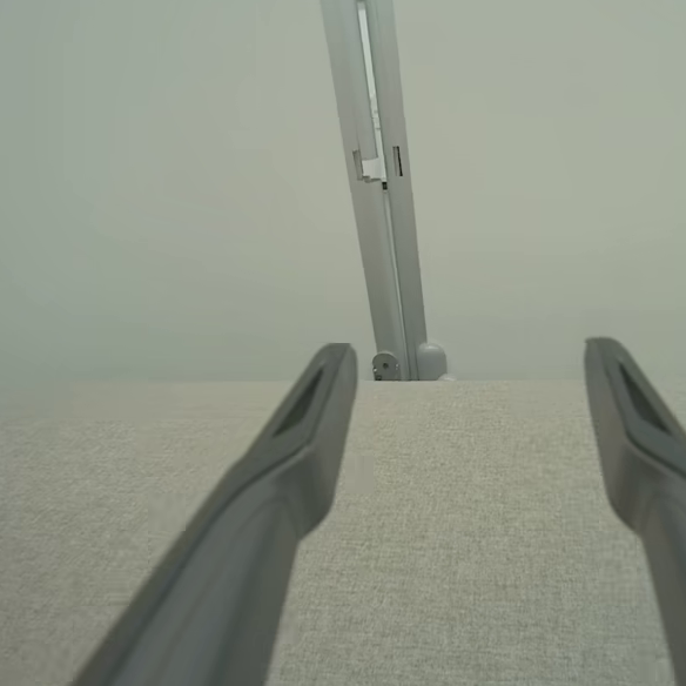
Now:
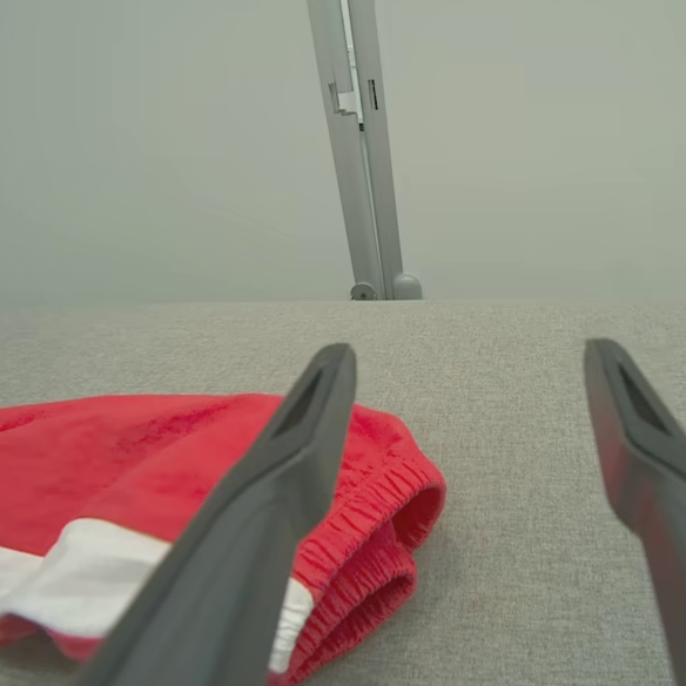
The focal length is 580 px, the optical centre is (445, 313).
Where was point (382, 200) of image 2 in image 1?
[405, 266]
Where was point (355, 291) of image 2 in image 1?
[377, 361]
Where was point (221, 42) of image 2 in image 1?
[243, 109]
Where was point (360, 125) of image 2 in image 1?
[382, 184]
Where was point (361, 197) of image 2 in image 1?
[383, 264]
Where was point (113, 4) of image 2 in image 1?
[136, 72]
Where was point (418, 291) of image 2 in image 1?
[443, 362]
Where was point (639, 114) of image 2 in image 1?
[676, 177]
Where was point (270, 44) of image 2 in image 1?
[293, 110]
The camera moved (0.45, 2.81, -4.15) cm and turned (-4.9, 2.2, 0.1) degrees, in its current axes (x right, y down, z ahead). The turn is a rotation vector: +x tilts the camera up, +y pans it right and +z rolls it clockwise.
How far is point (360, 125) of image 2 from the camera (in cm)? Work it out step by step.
Match in image 1: (382, 184)
Lens distortion: small
Without the rotation = (382, 184) rotated by (4.9, -2.2, -0.1) degrees = (357, 130)
Parallax in y = 130 - 125 = 5 px, too small to triangulate
Depth by eye ≈ 72.8 cm
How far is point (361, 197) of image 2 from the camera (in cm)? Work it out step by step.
Match in image 1: (383, 264)
Lens distortion: small
Without the rotation = (383, 264) rotated by (4.9, -2.2, -0.1) degrees = (359, 213)
Parallax in y = 213 - 197 = 16 px
Pixels from centre = 213 - 313 = -100 px
Depth = (focal length * move down - pixels from centre * move ahead) / parallax = (580 * 2.81 - (-100) * (-4.15)) / 16 = (1629.8 - 415) / 16 = 1214.8 / 16 = 75.9 cm
